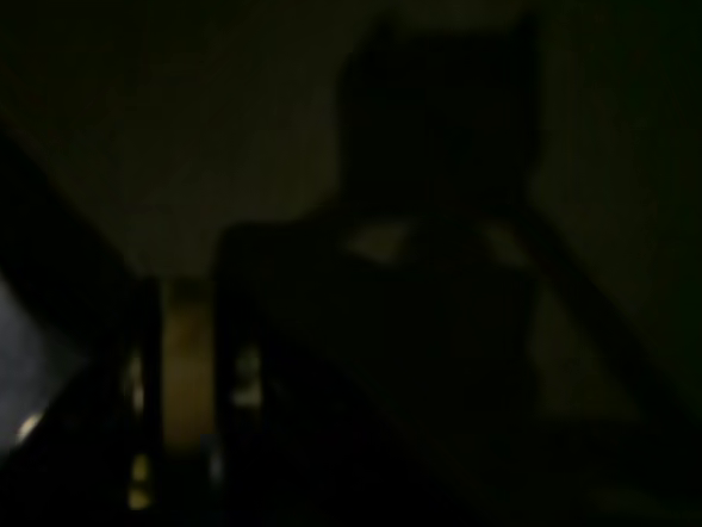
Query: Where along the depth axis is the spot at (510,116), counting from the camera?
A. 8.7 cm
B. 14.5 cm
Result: B
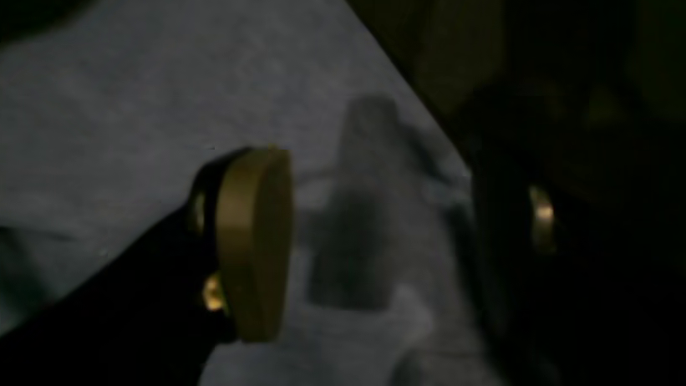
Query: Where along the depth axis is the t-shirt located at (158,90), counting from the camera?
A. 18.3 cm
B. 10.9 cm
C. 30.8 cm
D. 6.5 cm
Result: A
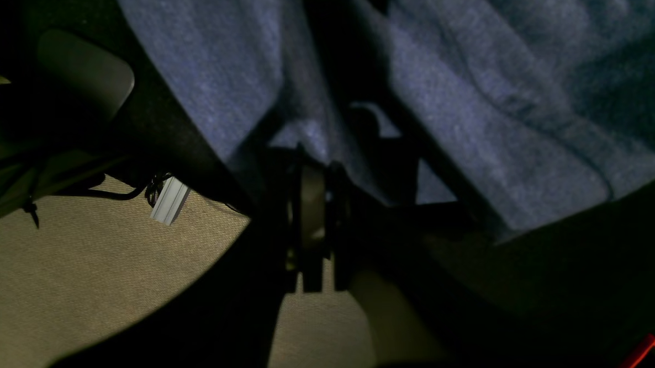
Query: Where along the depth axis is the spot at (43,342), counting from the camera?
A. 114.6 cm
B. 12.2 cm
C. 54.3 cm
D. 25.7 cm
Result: A
